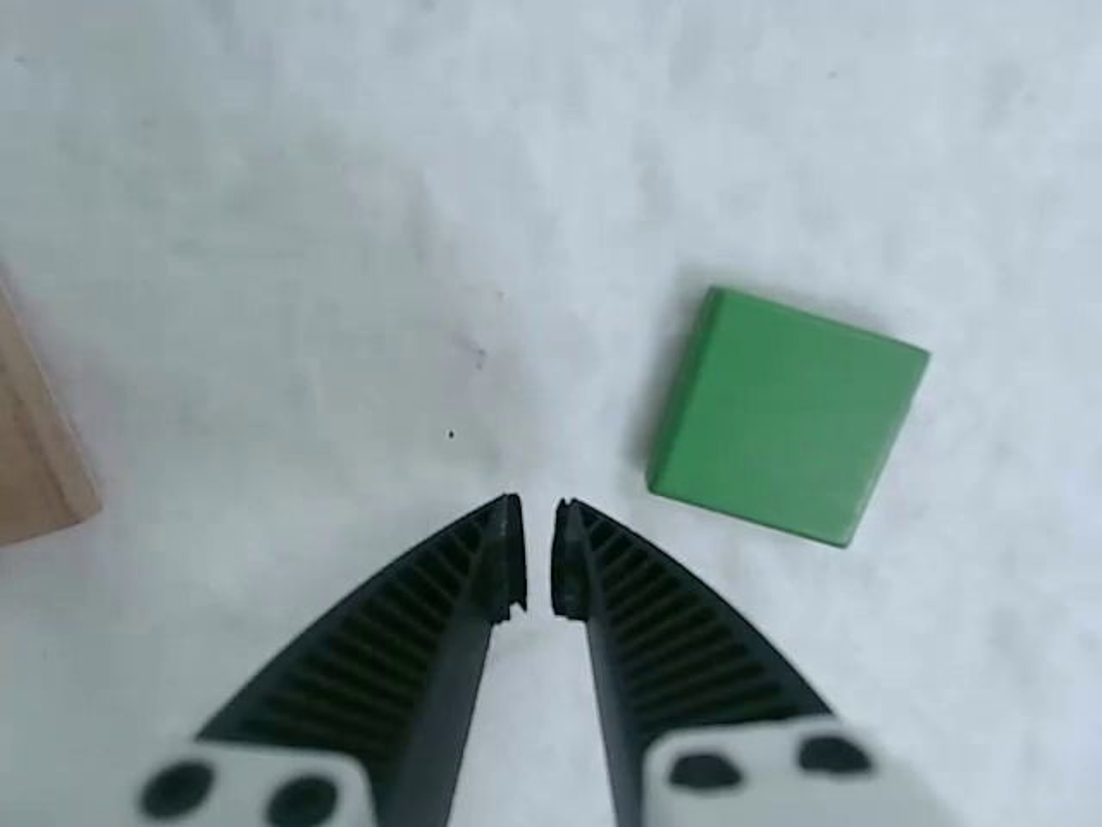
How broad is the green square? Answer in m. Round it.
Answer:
0.04 m
